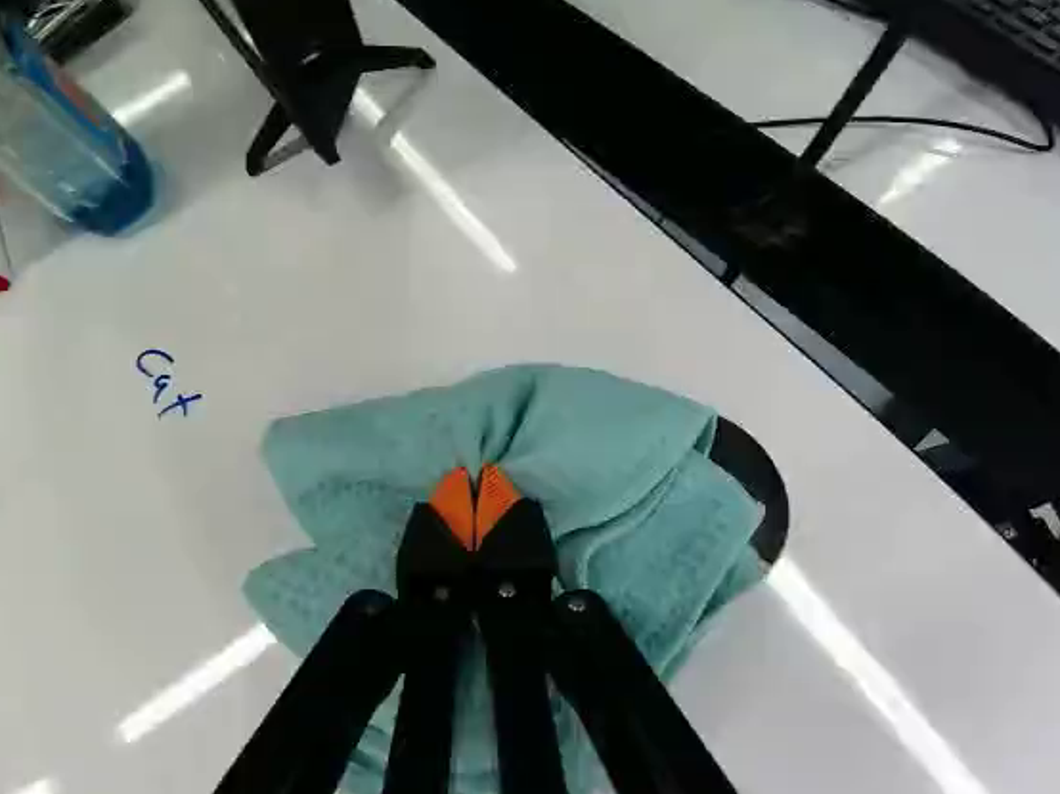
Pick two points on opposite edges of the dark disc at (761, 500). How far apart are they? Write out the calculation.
Physical size ≈ 6.4 cm
Edges: (721, 417), (784, 548)
Apparent size = √((784 - 721)² + (548 - 417)²) = 145 px
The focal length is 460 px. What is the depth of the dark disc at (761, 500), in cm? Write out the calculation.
Distance from the camera = focal length × physical size / apparent size = 460 × 6.4 / 145 = 20.3 cm
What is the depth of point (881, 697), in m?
0.177
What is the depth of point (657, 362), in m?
0.238
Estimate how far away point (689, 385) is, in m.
0.232
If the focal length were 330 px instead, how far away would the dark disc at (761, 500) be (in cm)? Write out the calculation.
Distance from the camera = focal length × physical size / apparent size = 330 × 6.4 / 145 = 14.6 cm
